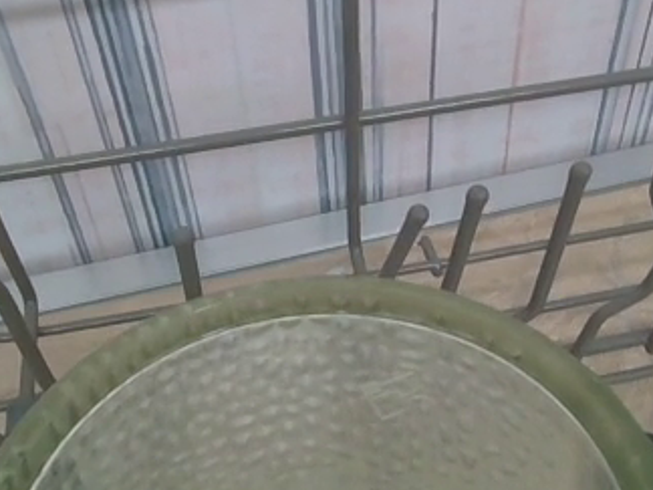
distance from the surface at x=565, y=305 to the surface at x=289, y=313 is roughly 0.231 metres
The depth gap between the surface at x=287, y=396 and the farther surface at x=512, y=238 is 0.241 metres.
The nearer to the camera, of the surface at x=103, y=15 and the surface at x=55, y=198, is the surface at x=103, y=15.
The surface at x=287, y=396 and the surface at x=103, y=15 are 0.227 metres apart.
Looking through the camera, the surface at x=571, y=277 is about 0.309 metres away.
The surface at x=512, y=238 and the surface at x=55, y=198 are 0.191 metres apart.
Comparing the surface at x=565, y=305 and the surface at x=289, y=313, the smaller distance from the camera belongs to the surface at x=289, y=313.
